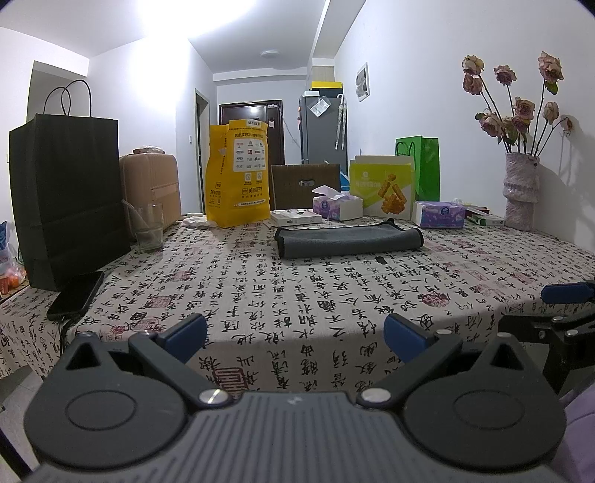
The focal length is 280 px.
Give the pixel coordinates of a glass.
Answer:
(149, 227)

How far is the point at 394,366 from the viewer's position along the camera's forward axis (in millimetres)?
291

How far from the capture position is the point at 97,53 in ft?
7.162

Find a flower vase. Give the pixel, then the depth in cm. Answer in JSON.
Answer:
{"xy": [521, 191], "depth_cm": 62.5}

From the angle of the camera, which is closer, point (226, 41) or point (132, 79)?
point (132, 79)

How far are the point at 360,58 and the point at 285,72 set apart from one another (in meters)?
2.403

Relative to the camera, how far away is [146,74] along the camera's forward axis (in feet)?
7.939

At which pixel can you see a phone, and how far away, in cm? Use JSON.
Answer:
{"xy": [76, 295], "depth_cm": 33.6}

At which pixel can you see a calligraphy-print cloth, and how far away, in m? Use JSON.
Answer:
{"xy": [283, 297], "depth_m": 0.366}

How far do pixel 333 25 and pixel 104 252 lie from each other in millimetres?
3292

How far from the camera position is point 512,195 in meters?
0.659

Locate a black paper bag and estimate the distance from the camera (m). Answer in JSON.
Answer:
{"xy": [67, 193], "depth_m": 0.380}

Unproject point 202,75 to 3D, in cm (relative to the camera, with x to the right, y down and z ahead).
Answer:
(-145.2, -266.4, 352.8)

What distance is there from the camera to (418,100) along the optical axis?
1422mm

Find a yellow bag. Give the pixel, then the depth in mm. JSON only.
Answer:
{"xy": [238, 186], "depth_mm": 761}

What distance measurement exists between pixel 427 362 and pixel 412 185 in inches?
31.45

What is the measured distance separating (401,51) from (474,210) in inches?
54.56

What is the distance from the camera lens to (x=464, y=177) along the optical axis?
3.658ft

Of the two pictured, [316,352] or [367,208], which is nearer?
[316,352]

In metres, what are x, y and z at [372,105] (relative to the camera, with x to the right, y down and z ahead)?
(0.700, -1.312, 2.257)

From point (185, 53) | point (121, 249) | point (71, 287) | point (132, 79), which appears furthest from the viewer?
point (185, 53)

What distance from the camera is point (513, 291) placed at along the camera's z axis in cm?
32.2

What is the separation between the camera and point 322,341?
27.8 centimetres
